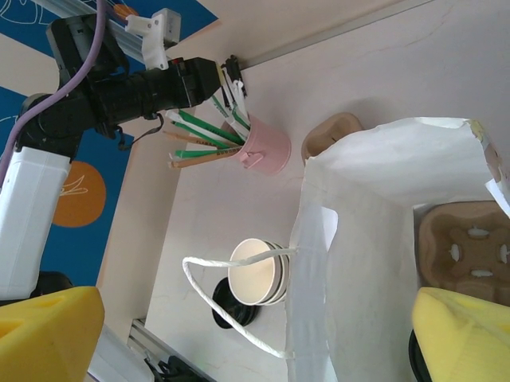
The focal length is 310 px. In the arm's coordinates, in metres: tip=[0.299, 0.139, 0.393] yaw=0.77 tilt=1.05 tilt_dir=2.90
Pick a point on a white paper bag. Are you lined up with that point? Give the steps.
White paper bag: at (401, 165)
Going straight down, the gripper lands at: (480, 309)
Error right in the picture ~ 0.001 m
Error up in the picture ~ 0.103 m
Picture right, in the arm's axes = (cos(yaw), sin(yaw)) = (cos(0.77), sin(0.77)) = (0.718, 0.696)
Picture up, in the arm's axes = (-sin(yaw), cos(yaw)) = (-0.696, 0.718)
Move = error right * picture right + error up * picture up = 0.001 * (0.718, 0.696) + 0.103 * (-0.696, 0.718) = (-0.071, 0.075) m
Target = tip + move = (0.299, 0.139) + (-0.071, 0.075) = (0.228, 0.214) m
Distance to move = sqrt((-0.071)**2 + 0.075**2) = 0.103 m
Lined up (within 0.02 m)? 0.103 >= 0.02, so no
